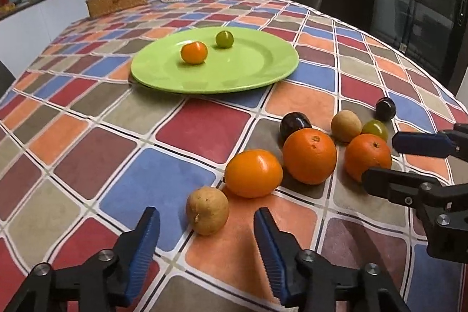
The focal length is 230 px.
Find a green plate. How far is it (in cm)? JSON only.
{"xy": [259, 59], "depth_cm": 28.0}
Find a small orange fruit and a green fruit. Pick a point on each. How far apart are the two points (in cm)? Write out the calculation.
Small orange fruit: at (253, 174), depth ≈ 13.5 cm
Green fruit: at (374, 127), depth ≈ 15.4 cm
Offset across the image ≈ 11.9 cm
Depth offset = 15.4 - 13.5 = 1.9 cm
Straight-line distance = √(offset across the image² + depth offset²) = √(11.9² + 1.9²) = 12.1 cm
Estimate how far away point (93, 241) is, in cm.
13.3
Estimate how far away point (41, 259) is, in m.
0.12
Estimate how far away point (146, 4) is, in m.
0.78
